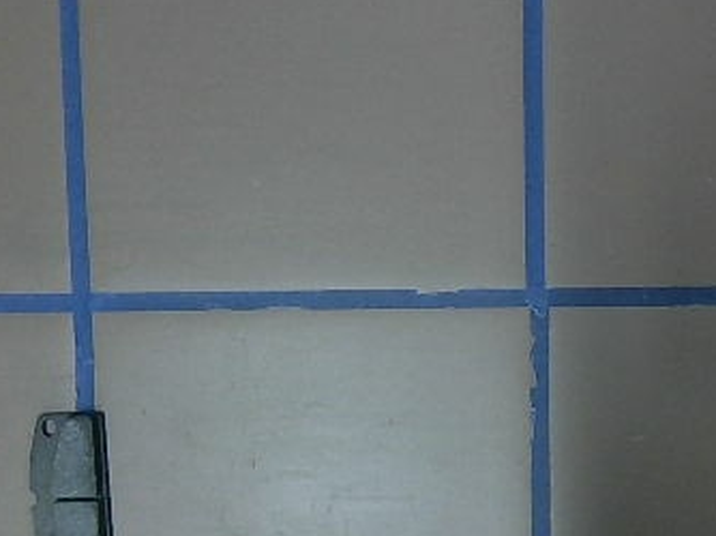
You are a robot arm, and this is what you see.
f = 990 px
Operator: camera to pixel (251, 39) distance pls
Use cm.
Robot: 53.8 centimetres
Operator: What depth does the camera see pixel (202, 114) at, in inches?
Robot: 21.3 inches
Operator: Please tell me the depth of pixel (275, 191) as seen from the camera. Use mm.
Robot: 534 millimetres
